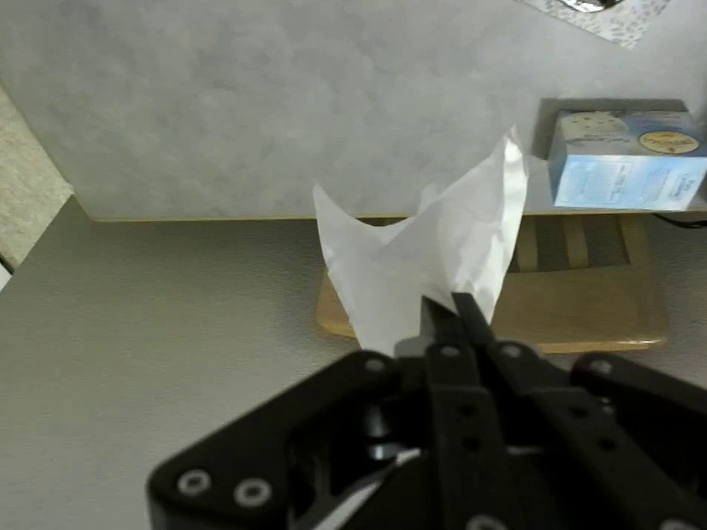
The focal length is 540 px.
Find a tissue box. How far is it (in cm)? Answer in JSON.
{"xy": [631, 157], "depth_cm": 51.4}
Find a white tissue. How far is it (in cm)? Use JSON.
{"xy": [428, 256], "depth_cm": 17.5}
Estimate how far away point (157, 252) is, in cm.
95.7
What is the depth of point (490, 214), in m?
0.179
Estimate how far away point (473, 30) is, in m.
0.534
